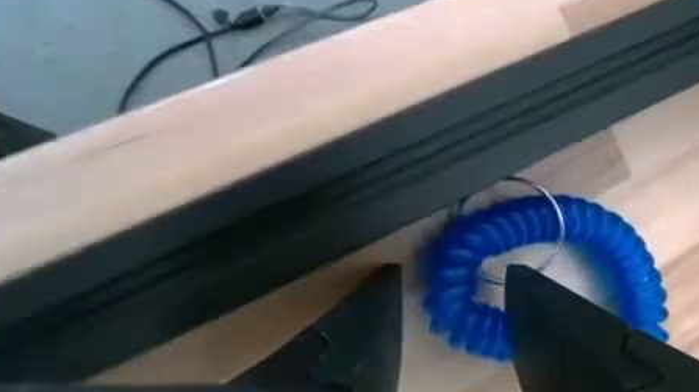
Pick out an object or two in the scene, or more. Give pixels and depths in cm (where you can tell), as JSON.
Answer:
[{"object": "black rail", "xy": [376, 183], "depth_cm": 9.4}, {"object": "blue coiled band", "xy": [579, 253]}]

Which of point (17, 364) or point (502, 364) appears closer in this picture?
point (17, 364)

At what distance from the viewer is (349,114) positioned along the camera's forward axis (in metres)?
0.106

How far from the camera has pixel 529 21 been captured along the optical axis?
111 mm

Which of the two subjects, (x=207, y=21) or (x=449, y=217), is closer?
(x=449, y=217)

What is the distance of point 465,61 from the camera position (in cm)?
11.0

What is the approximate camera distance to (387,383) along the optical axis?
83 millimetres

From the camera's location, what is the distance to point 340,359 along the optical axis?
0.066m

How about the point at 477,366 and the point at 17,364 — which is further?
the point at 477,366

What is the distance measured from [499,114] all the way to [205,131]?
5.8 cm

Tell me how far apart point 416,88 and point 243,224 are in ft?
0.152

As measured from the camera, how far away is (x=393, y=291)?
0.306ft

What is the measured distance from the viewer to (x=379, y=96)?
0.352 ft

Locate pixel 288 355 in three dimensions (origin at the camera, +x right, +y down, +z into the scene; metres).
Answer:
(-0.008, 0.021, 0.068)

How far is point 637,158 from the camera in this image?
12.0cm

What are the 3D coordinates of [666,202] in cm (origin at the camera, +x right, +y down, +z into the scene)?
(8.1, 0.2, 12.1)
